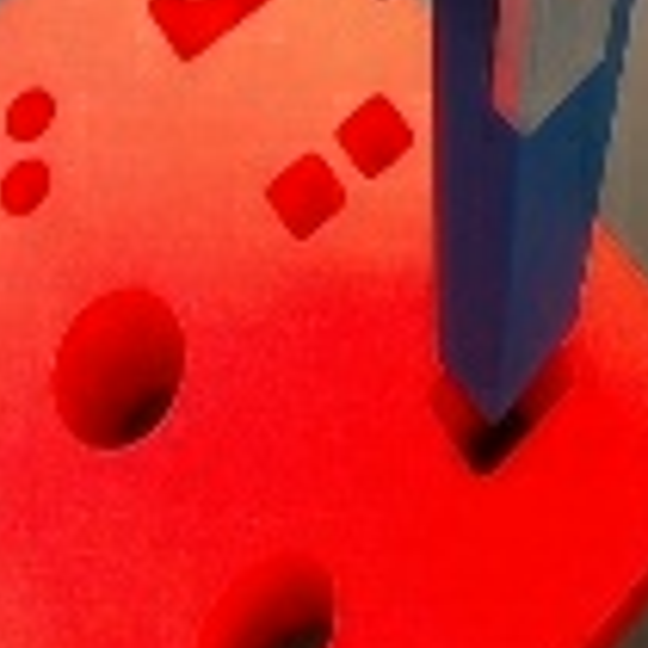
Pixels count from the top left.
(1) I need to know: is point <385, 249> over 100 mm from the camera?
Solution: Yes
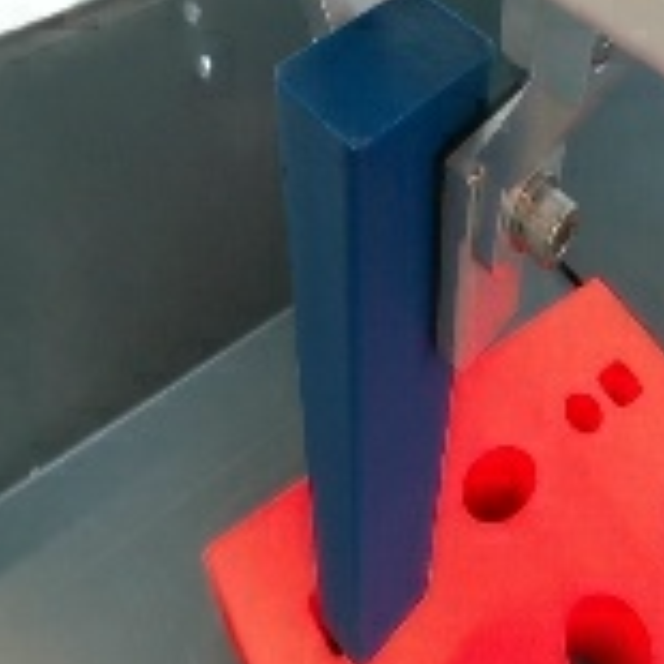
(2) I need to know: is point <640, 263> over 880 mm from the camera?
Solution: No
